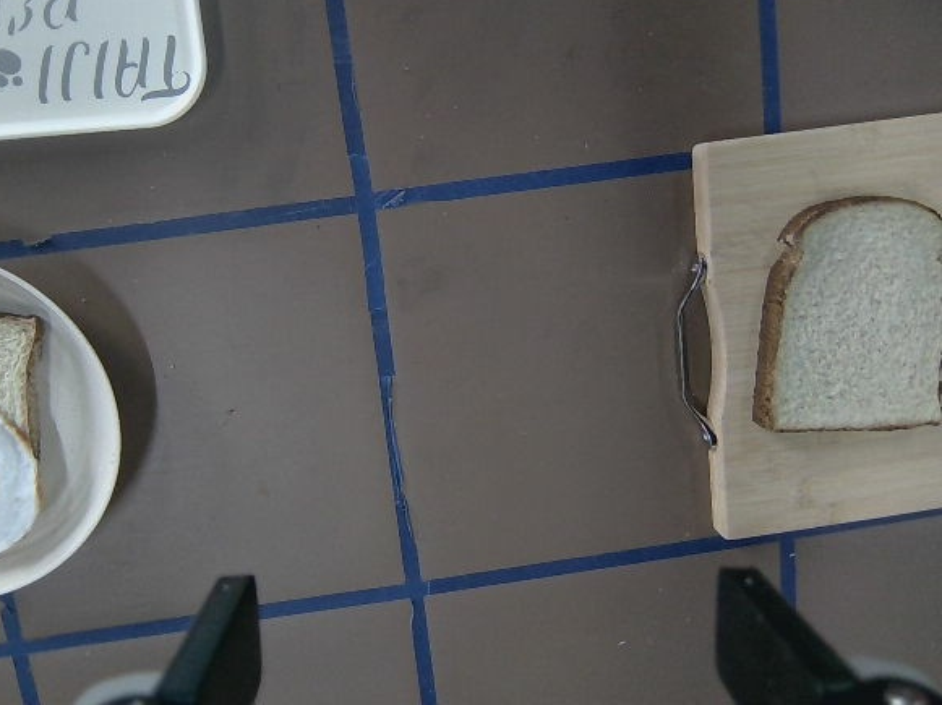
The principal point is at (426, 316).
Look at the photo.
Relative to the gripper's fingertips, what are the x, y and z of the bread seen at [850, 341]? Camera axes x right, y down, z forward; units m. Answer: (0.231, -0.043, 0.271)
